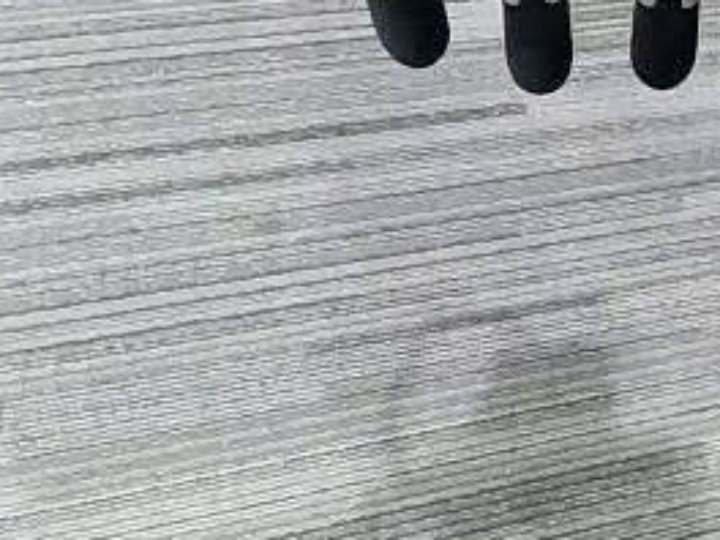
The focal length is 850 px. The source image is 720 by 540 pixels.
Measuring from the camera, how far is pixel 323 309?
0.648m

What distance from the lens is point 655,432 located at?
0.591 metres

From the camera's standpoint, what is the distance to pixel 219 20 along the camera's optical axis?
2.403 feet

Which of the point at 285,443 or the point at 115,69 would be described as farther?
the point at 115,69

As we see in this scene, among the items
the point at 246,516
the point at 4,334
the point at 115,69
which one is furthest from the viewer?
the point at 115,69

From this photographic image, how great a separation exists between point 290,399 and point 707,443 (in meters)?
0.300

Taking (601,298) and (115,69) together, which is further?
(115,69)

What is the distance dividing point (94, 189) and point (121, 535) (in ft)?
0.812

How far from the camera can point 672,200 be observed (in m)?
0.643

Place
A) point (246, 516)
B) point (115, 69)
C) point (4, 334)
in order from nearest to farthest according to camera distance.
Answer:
point (246, 516) → point (4, 334) → point (115, 69)

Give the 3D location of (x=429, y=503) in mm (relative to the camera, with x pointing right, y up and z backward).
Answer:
(48, -161, -598)

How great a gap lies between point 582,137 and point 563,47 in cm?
50.6

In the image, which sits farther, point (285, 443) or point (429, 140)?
point (429, 140)

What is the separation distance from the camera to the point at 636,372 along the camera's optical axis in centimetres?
60.6

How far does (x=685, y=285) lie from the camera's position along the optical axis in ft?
2.040

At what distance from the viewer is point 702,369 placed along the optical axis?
600 millimetres

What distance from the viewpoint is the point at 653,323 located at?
616 millimetres

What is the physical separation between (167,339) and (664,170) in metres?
0.391

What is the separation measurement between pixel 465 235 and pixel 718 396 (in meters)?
0.228

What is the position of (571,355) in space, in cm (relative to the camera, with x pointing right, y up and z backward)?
(15.4, -6.4, -61.6)

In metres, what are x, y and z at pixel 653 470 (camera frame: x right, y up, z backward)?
(0.206, -0.145, -0.584)

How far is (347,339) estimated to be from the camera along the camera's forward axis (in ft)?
2.098

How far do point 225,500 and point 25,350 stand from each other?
0.173m
